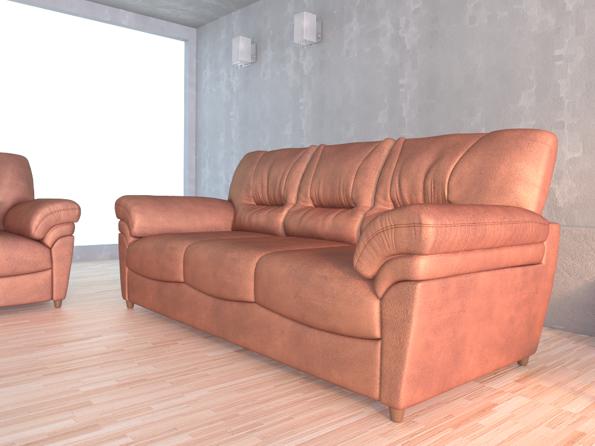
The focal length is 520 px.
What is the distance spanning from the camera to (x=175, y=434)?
1437 millimetres

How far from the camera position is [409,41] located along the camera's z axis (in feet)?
11.6

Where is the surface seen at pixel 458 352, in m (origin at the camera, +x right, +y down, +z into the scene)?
(0.51, 0.41, 1.64)

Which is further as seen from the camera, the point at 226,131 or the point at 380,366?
the point at 226,131

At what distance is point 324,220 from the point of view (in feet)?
8.35

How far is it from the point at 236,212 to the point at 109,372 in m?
1.45

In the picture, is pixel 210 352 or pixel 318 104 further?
pixel 318 104

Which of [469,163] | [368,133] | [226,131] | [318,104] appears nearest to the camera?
[469,163]

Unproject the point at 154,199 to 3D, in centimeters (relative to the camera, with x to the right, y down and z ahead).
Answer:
(-83, -14, 300)

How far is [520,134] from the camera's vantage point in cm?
204

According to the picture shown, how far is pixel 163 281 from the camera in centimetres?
262

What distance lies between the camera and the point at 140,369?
6.44 ft

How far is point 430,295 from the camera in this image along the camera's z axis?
1.48 metres

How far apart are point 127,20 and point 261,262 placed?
4.13 meters

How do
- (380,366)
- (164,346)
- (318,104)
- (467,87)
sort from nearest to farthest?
1. (380,366)
2. (164,346)
3. (467,87)
4. (318,104)

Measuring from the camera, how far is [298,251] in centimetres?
200

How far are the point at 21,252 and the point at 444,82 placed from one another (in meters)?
2.72

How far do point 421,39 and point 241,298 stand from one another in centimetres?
233

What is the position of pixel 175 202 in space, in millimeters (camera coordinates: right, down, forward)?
(-728, -123, 3068)

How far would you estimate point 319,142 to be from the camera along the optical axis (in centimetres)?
422

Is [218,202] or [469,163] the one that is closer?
[469,163]

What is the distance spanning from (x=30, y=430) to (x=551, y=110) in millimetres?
2830

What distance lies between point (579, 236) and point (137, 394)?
219 cm
